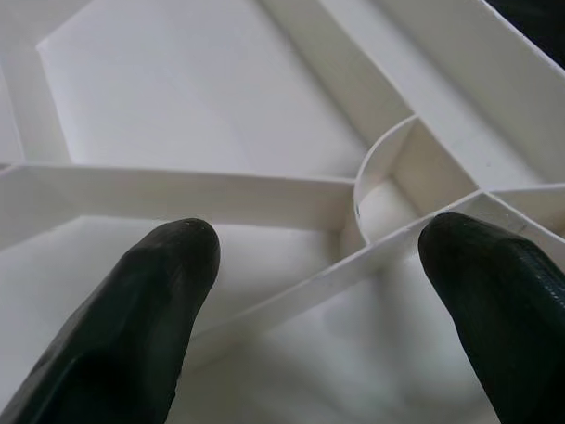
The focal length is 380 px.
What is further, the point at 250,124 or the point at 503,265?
the point at 250,124

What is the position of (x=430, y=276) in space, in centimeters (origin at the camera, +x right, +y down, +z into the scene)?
(3.7, 1.6, 9.4)

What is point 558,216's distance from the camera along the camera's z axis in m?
0.11

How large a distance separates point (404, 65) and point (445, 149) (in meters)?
0.07

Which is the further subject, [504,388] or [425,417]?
[425,417]

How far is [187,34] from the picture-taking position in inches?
7.21

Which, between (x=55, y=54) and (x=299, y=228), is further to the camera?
(x=55, y=54)

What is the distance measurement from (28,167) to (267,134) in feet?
0.27

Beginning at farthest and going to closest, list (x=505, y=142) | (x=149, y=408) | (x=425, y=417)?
(x=505, y=142) → (x=425, y=417) → (x=149, y=408)

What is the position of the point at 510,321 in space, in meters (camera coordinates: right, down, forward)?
(0.040, 0.019, 0.064)

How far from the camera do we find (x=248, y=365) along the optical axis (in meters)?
0.11

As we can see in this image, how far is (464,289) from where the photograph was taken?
76mm

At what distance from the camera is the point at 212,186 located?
0.12 meters

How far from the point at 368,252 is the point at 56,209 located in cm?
10.7

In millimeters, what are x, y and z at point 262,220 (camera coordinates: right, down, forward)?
(-7, 3, 130)

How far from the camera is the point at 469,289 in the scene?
7.4 cm

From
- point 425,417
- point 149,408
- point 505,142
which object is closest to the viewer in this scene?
point 149,408

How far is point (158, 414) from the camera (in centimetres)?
6.4

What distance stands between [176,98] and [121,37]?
0.05 metres

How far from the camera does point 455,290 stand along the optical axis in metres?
0.08

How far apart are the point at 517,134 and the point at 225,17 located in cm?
14.3

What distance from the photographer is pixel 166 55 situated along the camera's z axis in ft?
0.58

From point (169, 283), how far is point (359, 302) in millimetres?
66
